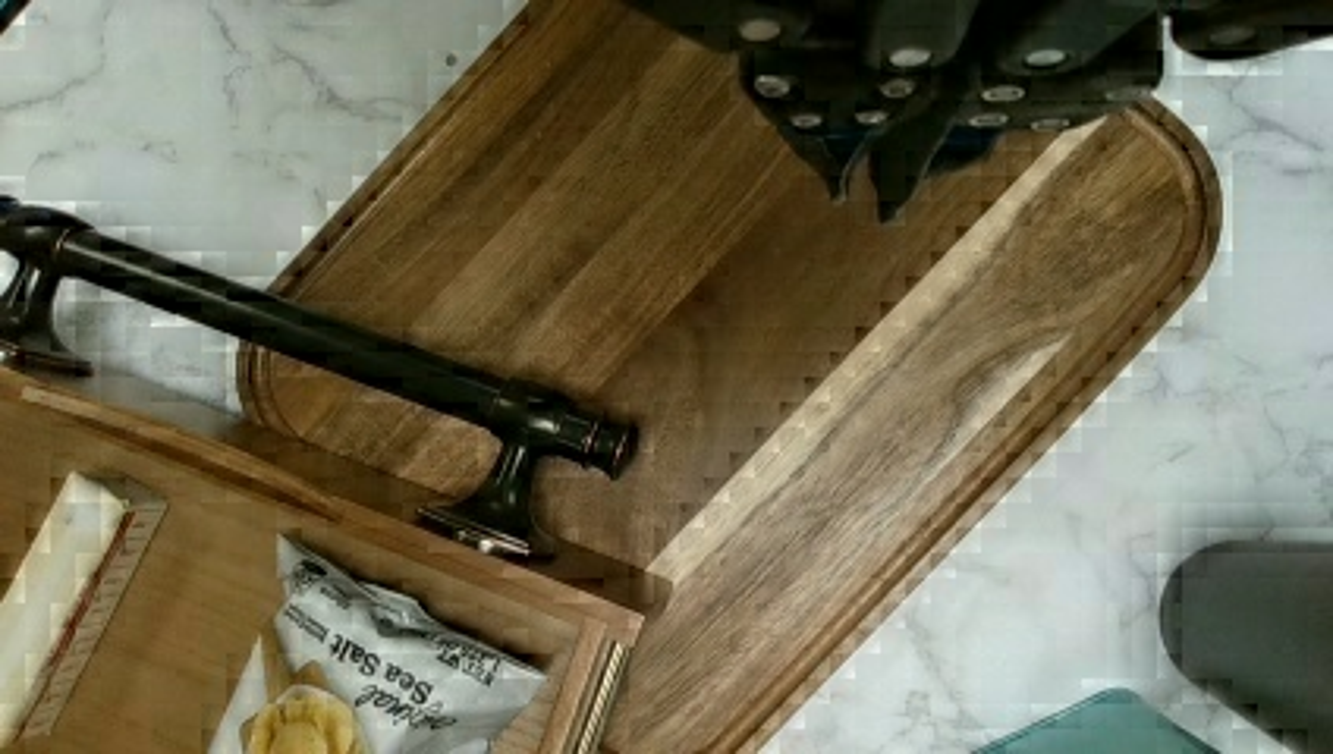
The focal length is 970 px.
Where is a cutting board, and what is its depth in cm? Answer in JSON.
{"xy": [944, 425], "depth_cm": 42.3}
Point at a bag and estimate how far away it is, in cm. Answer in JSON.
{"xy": [391, 667], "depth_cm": 38.0}
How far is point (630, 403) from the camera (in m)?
0.441
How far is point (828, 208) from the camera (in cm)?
43.4
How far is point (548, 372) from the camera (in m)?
0.447
